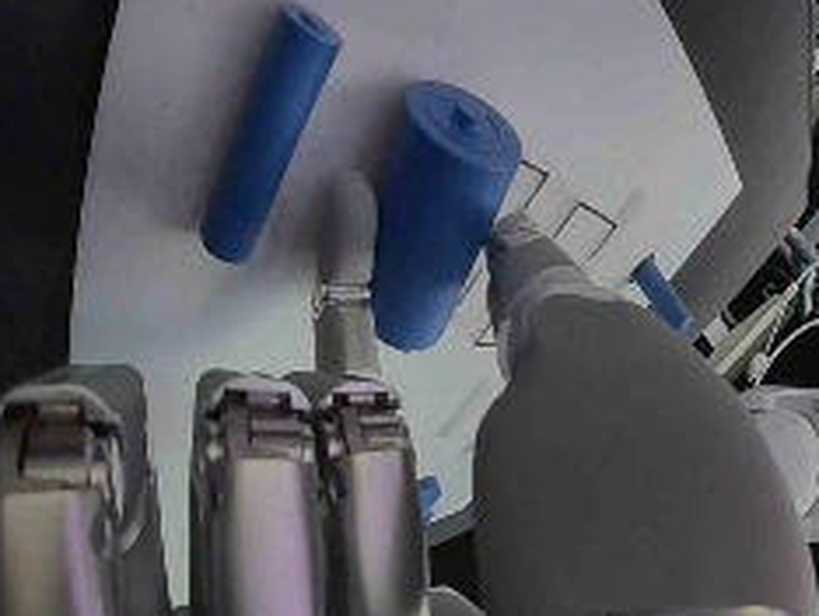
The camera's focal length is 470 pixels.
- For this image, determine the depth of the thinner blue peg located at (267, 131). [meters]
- 0.093 m
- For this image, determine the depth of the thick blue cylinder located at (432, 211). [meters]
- 0.115 m
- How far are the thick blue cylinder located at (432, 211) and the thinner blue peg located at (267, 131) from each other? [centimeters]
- 4.3 cm
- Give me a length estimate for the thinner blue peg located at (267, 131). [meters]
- 0.050 m
